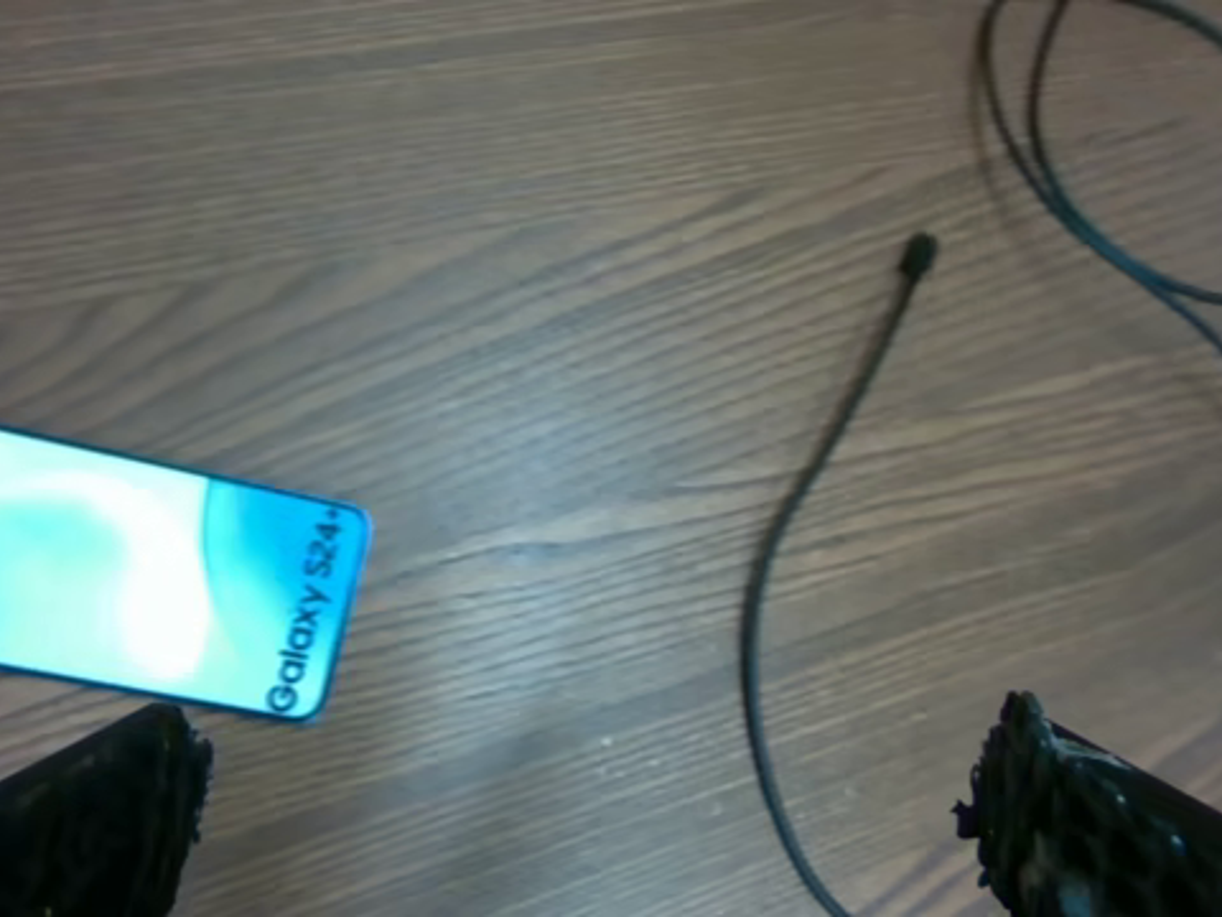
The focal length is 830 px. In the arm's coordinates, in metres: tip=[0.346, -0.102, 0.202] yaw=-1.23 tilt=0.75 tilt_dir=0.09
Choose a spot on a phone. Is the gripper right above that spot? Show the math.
Phone: at (36, 556)
Where the gripper would land: (462, 705)
Offset right in the image ≈ -0.141 m
Offset up in the image ≈ 0.046 m
Image right, in the arm's axes = (cos(yaw), sin(yaw)) = (cos(-1.23), sin(-1.23)) = (0.334, -0.942)
Image up, in the arm's axes = (-sin(yaw), cos(yaw)) = (0.942, 0.334)
Move = offset right × image right + offset up × image up = -0.141 × (0.334, -0.942) + 0.046 × (0.942, 0.334) = (-0.004, 0.148) m
Goal = tip + move = (0.346, -0.102) + (-0.004, 0.148) = (0.342, 0.046) m
Distance to move = √((-0.004)² + 0.148²) = 0.148 m
Lined up (within 0.02 m)? 0.148 ≥ 0.02, so no
